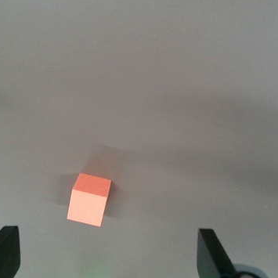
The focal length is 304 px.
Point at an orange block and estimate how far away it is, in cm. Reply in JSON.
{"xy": [88, 200], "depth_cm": 51.4}
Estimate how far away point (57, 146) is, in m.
0.551
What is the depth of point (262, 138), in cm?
51.9
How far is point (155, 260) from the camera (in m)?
0.627
